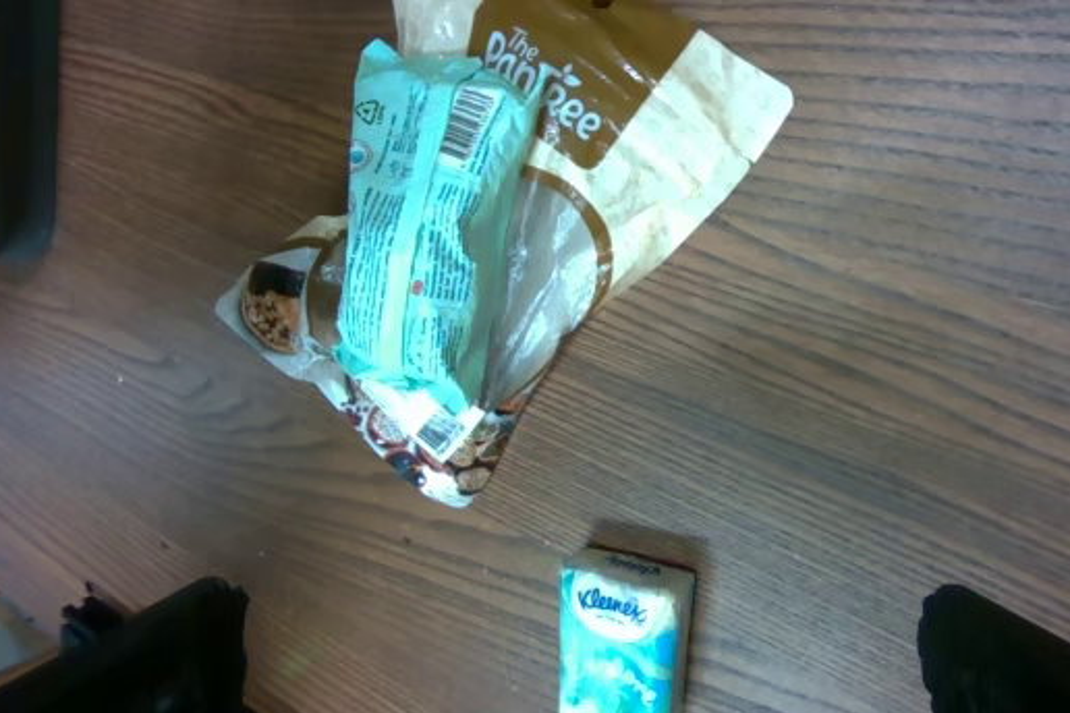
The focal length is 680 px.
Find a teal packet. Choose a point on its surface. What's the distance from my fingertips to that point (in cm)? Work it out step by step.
Where the fingertips would meet: at (598, 616), depth ~ 9.5 cm
Teal packet: at (442, 115), depth ~ 23.1 cm
Forward = object depth - fingertip depth = 23.1 - 9.5 = 13.6 cm
Right of the fingertips ~ -5.4 cm
Down from the fingertips ~ -12.3 cm
Straight-line distance = sqrt(forward**2 + right**2 + down**2) = sqrt(13.6**2 + (-5.4)**2 + (-12.3)**2) = 19.1 cm
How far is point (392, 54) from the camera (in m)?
0.254
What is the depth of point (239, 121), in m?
0.345
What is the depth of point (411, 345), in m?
0.239
